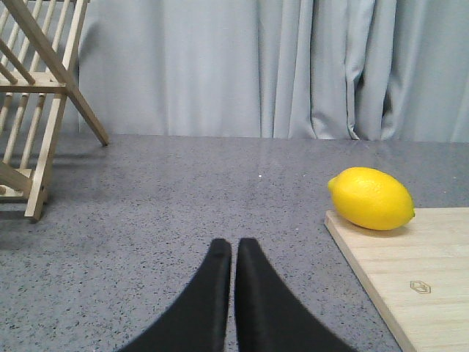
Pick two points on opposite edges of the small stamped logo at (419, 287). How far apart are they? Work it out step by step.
True size: about 1.8 cm
Endpoints: (410, 287), (430, 287)
Size in the image = 430 - 410 = 20 px
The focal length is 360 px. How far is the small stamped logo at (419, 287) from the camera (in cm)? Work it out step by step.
Distance from the camera = focal length * true size / size in the image = 360 * 1.8 / 20 = 32.4 cm
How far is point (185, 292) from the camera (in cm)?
8.1
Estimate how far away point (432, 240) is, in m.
0.385
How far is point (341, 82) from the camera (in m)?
0.702
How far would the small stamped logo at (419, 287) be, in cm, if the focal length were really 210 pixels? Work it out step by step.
Distance from the camera = focal length * true size / size in the image = 210 * 1.8 / 20 = 18.9 cm
